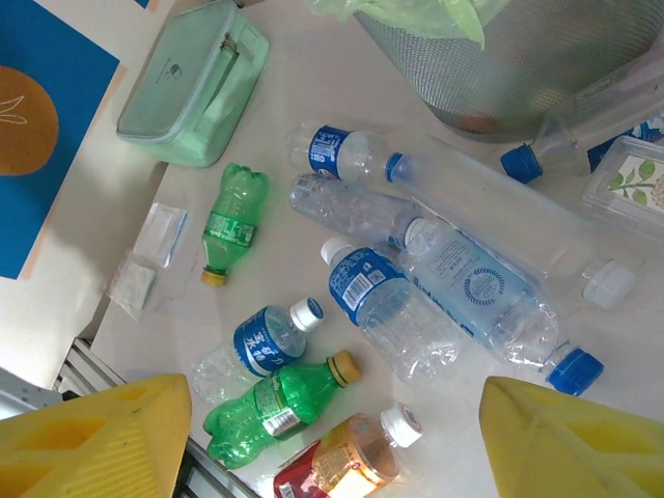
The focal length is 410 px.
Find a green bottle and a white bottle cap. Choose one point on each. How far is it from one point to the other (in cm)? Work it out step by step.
Green bottle: pixel (288, 399), depth ≈ 36.5 cm
White bottle cap: pixel (399, 420), depth ≈ 31.2 cm
Offset in the image plane ≈ 9.1 cm
Depth offset = 36.5 − 31.2 = 5.3 cm
Distance = √(offset in the image plane² + depth offset²) = √(9.1² + 5.3²) = 10.5 cm
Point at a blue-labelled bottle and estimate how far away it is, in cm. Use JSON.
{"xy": [268, 341], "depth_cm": 39.4}
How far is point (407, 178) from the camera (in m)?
0.370
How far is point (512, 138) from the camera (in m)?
0.370
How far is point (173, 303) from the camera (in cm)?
60.5
